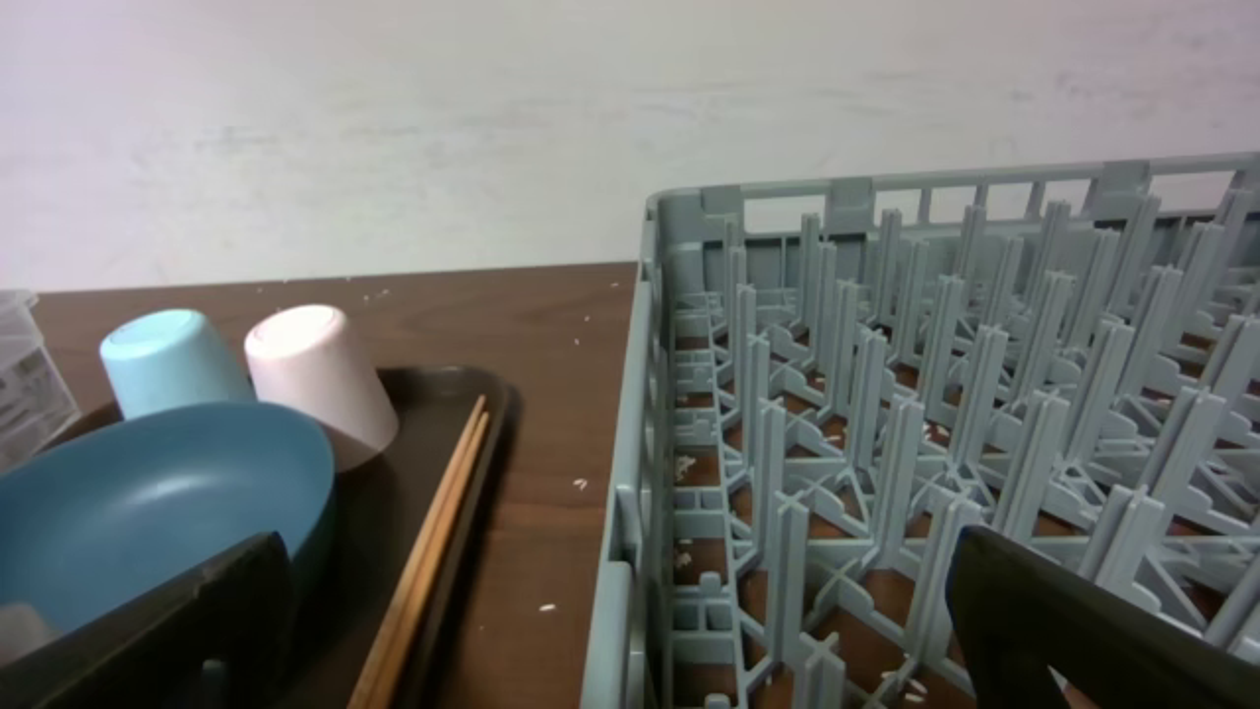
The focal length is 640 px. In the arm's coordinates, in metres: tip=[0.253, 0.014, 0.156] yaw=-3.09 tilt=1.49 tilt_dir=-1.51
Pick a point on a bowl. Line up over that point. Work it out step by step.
Bowl: pixel (199, 475)
Going straight down, the gripper lands: below the picture
Error right in the picture ~ -0.259 m
Error up in the picture ~ 0.213 m
Picture right, in the arm's axes = (cos(yaw), sin(yaw)) = (cos(-3.09), sin(-3.09)) = (-0.999, -0.052)
Picture up, in the arm's axes = (-sin(yaw), cos(yaw)) = (0.052, -0.999)
Move = error right * picture right + error up * picture up = -0.259 * (-0.999, -0.052) + 0.213 * (0.052, -0.999) = (0.270, -0.199) m
Goal = tip + move = (0.253, 0.014) + (0.270, -0.199) = (0.523, -0.185) m
Length of the move = sqrt(0.270**2 + (-0.199)**2) = 0.335 m
Lined up before the move (within 0.02 m)? 0.335 >= 0.02, so no
